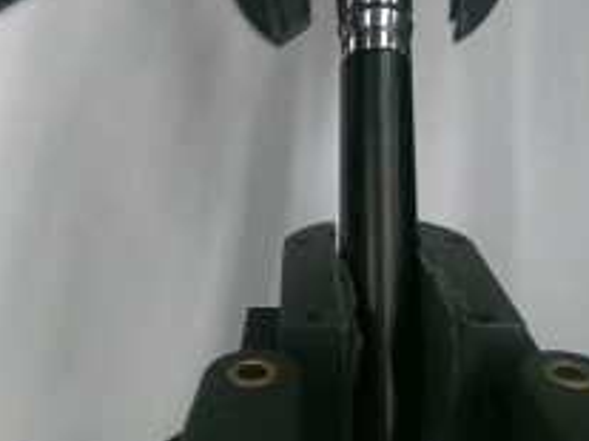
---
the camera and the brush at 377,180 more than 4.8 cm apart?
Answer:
Yes
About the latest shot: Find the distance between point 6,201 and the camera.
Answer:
18.9 cm
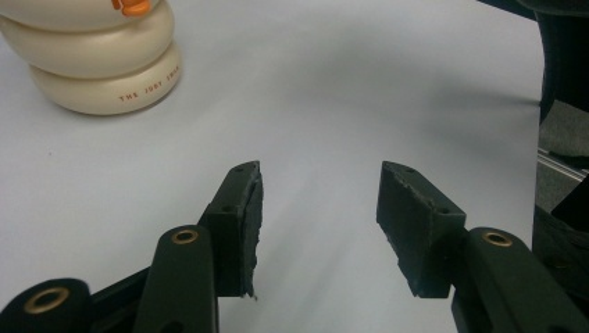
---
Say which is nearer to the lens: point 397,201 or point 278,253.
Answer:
Point 397,201
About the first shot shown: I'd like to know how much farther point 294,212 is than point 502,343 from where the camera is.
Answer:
10.7 cm
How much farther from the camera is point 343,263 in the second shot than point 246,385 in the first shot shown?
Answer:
11.6 cm
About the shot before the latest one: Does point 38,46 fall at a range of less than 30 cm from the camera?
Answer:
Yes
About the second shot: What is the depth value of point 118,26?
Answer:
18.5 cm
